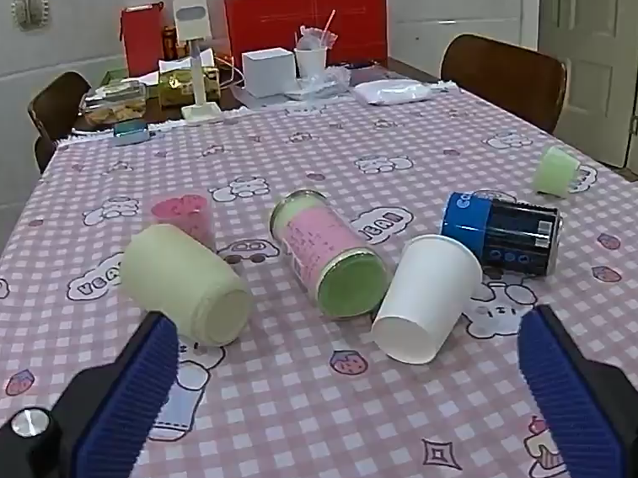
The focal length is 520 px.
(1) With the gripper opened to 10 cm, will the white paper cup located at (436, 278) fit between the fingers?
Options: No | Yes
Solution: Yes
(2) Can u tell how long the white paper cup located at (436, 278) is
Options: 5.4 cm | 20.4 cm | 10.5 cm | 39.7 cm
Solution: 10.5 cm
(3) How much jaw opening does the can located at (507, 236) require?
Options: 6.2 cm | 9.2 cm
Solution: 6.2 cm
